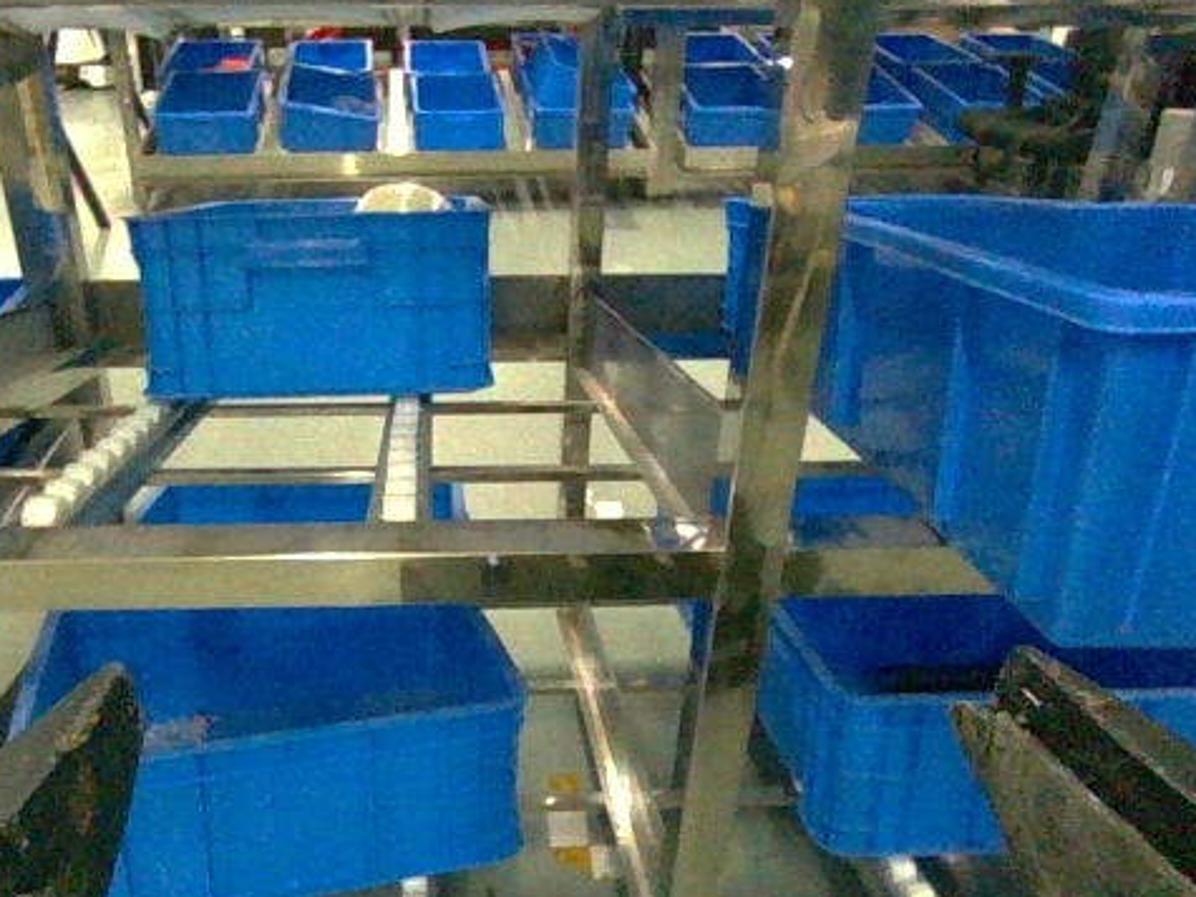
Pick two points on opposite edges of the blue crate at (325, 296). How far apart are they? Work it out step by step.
True span ≈ 29.6 cm
Edge pixels: (144, 301), (486, 293)
Apparent span = √((486 − 144)² + (301 − 293)²) = 342 px
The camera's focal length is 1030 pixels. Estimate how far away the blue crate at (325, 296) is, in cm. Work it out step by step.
Distance from the camera = focal length × true span ÷ apparent span = 1030 × 29.6 ÷ 342 = 89.1 cm
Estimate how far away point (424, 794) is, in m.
0.863
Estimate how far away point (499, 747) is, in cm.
86.7
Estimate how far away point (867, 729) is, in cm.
87.7
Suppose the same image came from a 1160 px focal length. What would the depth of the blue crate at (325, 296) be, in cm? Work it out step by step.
Distance from the camera = focal length × true span ÷ apparent span = 1160 × 29.6 ÷ 342 = 100.4 cm
